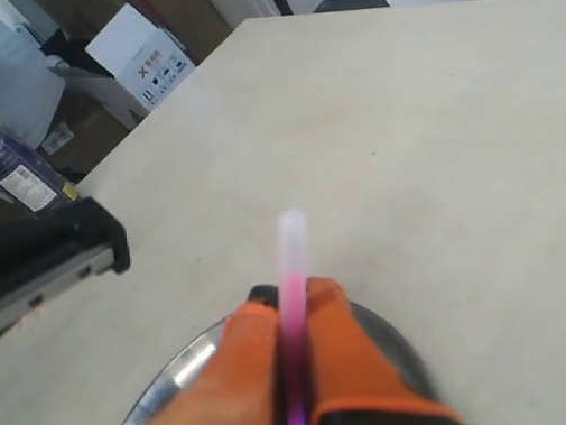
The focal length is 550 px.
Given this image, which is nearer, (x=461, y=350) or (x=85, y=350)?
(x=461, y=350)

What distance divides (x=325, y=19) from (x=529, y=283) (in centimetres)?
52.8

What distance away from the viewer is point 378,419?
7.0cm

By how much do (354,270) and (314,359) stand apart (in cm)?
34.9

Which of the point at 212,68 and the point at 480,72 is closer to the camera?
the point at 480,72

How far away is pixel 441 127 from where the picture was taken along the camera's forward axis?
484 mm

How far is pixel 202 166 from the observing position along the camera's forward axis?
26.59 inches

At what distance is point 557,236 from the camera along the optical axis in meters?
0.356

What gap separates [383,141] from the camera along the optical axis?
515 mm

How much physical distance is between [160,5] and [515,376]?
2318mm

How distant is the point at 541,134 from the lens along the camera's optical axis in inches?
16.43

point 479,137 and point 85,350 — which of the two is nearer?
point 479,137

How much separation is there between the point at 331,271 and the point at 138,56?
1471 millimetres

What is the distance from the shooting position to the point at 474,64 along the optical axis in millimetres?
515

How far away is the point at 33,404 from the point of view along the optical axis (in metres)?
0.549

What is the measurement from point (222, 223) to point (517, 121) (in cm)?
29.5

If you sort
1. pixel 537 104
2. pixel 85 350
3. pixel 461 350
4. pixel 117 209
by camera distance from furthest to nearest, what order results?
1. pixel 117 209
2. pixel 85 350
3. pixel 537 104
4. pixel 461 350

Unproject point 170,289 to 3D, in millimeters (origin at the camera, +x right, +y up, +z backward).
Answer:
(-109, -75, -546)

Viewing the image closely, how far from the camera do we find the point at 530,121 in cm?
43.1

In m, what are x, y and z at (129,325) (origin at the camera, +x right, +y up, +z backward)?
(-0.149, -0.109, -0.547)

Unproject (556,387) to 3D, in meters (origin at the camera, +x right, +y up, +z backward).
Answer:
(0.145, -0.092, -0.301)

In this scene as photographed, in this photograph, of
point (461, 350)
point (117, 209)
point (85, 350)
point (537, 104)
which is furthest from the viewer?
point (117, 209)

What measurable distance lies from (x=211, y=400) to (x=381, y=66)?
571 millimetres
